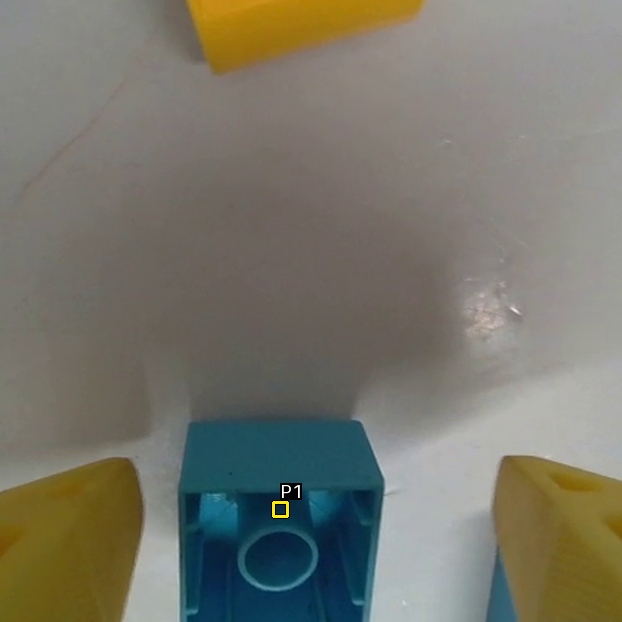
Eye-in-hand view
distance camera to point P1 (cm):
9.1
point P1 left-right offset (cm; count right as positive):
-0.6
